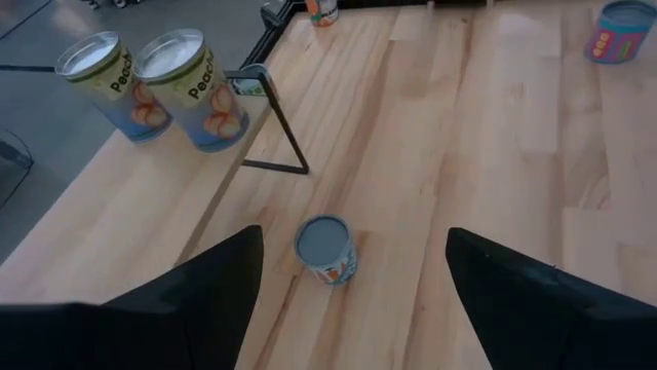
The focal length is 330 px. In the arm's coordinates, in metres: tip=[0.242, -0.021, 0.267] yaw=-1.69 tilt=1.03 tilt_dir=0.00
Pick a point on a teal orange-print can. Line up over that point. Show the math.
Teal orange-print can: pixel (324, 250)
Going straight down, the gripper lands: below the picture
Offset right in the picture ≈ -0.060 m
Offset up in the picture ≈ 0.118 m
Picture right, in the arm's axes = (cos(yaw), sin(yaw)) = (cos(-1.69), sin(-1.69)) = (-0.119, -0.993)
Picture up, in the arm's axes = (-sin(yaw), cos(yaw)) = (0.993, -0.119)
Move = offset right × picture right + offset up × picture up = -0.060 × (-0.119, -0.993) + 0.118 × (0.993, -0.119) = (0.124, 0.046) m
Goal = tip + move = (0.242, -0.021) + (0.124, 0.046) = (0.366, 0.025) m
Length of the move = √(0.124² + 0.046²) = 0.132 m
Lined up before moving (within 0.02 m)? 0.132 ≥ 0.02, so no
